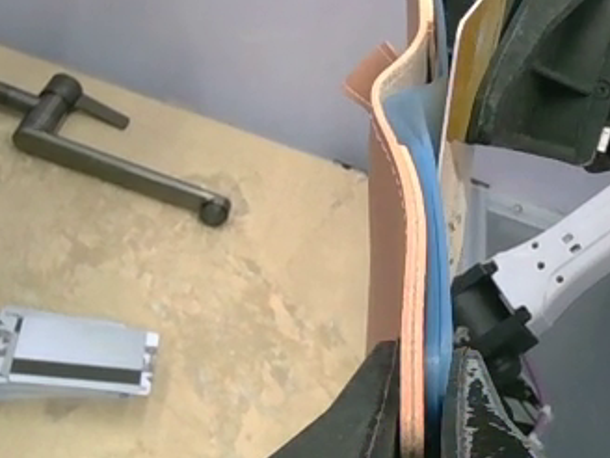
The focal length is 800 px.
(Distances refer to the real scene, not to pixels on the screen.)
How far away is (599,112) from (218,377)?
0.488 metres

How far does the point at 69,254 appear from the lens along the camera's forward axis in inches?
28.35

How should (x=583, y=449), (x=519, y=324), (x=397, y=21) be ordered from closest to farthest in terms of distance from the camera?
1. (x=519, y=324)
2. (x=583, y=449)
3. (x=397, y=21)

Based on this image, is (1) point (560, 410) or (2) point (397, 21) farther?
(2) point (397, 21)

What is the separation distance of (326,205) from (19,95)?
0.297 metres

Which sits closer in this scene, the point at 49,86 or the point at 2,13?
the point at 49,86

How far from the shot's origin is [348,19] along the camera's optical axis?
80.3 cm

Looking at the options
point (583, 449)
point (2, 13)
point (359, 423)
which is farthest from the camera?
point (2, 13)

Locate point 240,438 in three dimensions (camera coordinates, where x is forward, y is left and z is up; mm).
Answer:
(650, 47, -164)

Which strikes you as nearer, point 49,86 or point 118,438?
point 118,438

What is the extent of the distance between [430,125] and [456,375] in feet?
0.162

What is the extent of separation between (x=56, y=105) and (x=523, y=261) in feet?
1.492

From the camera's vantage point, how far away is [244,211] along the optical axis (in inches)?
31.73

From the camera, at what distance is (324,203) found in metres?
0.846

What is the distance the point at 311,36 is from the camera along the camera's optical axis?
2.700 feet

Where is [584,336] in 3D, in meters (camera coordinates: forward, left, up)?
(0.812, -0.297, -0.114)

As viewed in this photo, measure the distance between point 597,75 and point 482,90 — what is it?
0.224 ft

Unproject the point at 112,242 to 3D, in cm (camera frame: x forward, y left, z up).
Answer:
(74.0, 16.0, -1.2)

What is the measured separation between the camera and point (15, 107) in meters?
0.797

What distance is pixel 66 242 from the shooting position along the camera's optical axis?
0.727 metres

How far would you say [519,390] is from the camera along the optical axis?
2.304 ft

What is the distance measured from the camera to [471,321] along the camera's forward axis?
606mm

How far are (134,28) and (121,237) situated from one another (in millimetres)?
237
